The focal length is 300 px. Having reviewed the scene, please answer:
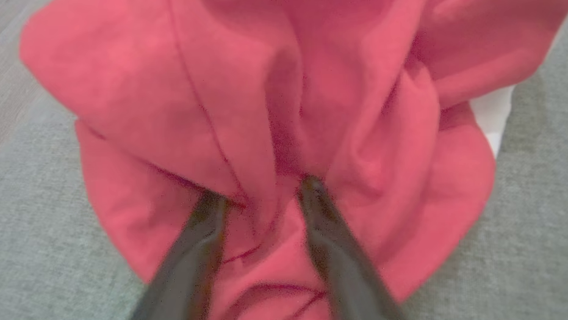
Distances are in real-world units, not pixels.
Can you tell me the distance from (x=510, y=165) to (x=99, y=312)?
165 mm

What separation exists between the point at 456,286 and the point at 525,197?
0.044 meters

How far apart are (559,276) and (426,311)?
0.147 feet

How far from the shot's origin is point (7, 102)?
64.6cm

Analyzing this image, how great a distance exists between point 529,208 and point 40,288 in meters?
0.188

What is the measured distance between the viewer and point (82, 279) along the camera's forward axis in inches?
4.34

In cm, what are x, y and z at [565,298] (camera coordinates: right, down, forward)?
(8.8, 4.3, 9.4)

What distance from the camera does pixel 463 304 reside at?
95 millimetres

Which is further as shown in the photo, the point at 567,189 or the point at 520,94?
the point at 520,94

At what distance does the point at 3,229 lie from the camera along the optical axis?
0.416 feet

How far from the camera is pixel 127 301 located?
0.342ft

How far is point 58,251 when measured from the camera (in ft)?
0.385

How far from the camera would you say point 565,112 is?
13.0 cm

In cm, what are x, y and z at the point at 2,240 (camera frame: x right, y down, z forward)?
(-12.9, 3.7, 12.4)

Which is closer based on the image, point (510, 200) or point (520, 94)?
point (510, 200)

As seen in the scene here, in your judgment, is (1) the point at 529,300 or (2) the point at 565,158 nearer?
(1) the point at 529,300

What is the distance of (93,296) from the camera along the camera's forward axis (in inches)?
4.19

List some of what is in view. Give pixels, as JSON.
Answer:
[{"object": "red garment", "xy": [252, 49]}]
